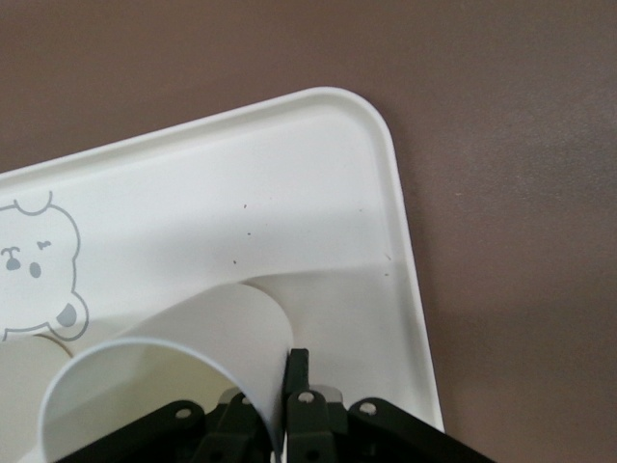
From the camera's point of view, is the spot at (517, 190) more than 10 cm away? Yes.
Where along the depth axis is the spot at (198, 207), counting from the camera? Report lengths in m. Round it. It's roughly 0.20 m from the lens.
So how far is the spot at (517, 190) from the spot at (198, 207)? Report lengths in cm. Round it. Roughly 16 cm in a straight line.
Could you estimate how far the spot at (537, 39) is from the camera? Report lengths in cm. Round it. Looks like 16 cm.
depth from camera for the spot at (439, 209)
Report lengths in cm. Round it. Somewhere near 18 cm.
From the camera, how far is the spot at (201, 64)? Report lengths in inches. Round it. Roughly 8 in from the viewpoint.
